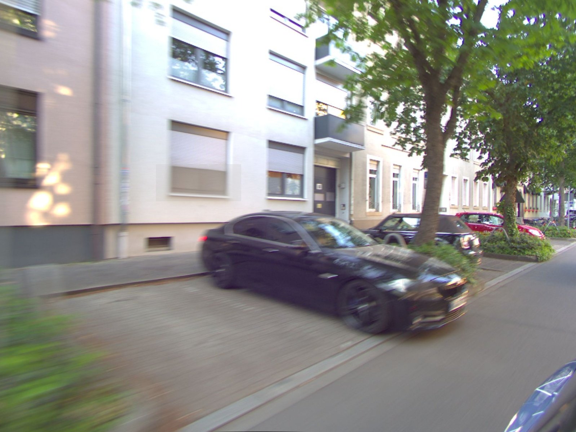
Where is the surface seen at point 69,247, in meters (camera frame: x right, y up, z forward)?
(-4.85, -0.68, 7.60)

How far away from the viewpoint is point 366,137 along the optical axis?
1699 centimetres

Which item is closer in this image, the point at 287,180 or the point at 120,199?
the point at 120,199

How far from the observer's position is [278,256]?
5.57 m

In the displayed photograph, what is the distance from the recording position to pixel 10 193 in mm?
6763

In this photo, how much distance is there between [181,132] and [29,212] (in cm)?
424

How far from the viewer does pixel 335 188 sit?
16.3 m

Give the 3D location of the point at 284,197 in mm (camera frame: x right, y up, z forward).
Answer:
(-142, 640, 12652)

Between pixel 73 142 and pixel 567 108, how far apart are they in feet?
44.8

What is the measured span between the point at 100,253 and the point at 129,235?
0.86 metres

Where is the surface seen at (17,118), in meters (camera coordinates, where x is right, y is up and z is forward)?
(-5.85, 2.03, 7.29)

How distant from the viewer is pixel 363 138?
15363 mm

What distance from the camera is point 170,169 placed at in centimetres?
964

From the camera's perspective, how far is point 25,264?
23.0 feet

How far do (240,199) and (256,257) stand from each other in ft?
18.4

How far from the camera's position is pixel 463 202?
26806mm

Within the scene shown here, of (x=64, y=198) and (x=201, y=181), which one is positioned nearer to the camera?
(x=64, y=198)

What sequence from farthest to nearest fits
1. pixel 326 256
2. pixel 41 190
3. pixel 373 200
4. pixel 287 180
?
pixel 373 200 > pixel 287 180 > pixel 41 190 > pixel 326 256

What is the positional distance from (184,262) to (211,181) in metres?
3.14

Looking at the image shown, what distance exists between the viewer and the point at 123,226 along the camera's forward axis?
842cm

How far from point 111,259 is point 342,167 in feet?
35.8

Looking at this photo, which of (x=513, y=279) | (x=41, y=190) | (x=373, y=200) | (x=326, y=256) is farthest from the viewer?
(x=373, y=200)

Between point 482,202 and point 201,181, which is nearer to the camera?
point 201,181
